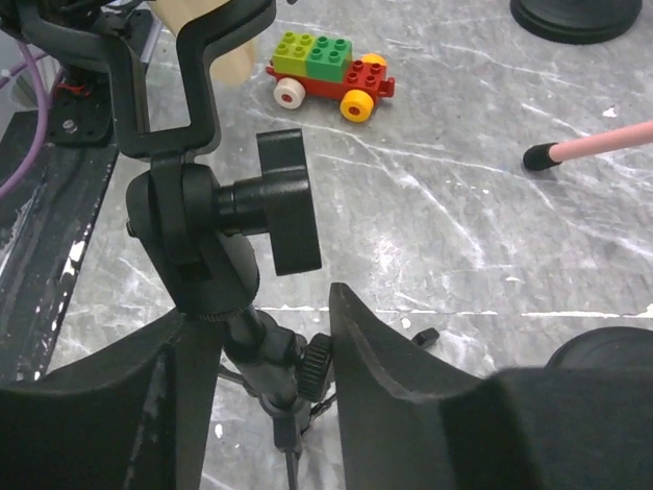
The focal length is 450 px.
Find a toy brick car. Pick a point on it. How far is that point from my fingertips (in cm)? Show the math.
Where the fingertips would meet: at (275, 294), depth ≈ 14.9 cm
Toy brick car: at (312, 68), depth ≈ 39.0 cm
Forward = object depth - fingertip depth = 39.0 - 14.9 = 24.1 cm
Right of the fingertips ≈ 2.3 cm
Down from the fingertips ≈ -16.5 cm
Straight-line distance = √(forward² + right² + down²) = √(24.1² + 2.3² + (-16.5)²) = 29.3 cm
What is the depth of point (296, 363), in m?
0.160
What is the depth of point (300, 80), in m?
0.409
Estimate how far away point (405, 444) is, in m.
0.053
